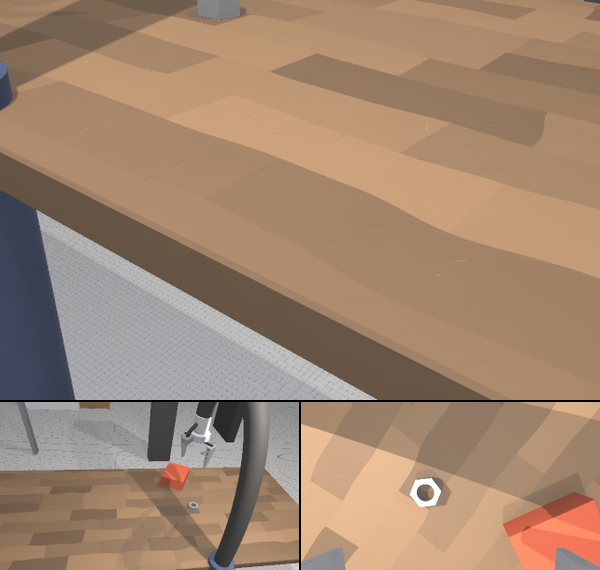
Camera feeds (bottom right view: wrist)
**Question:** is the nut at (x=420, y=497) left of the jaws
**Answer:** yes

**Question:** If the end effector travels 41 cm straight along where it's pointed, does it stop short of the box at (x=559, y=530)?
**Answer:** no

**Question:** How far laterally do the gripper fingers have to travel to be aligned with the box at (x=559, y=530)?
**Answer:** About 12.5 cm to the right.

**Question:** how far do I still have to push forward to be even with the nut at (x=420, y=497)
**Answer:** Looks like 20.9 cm.

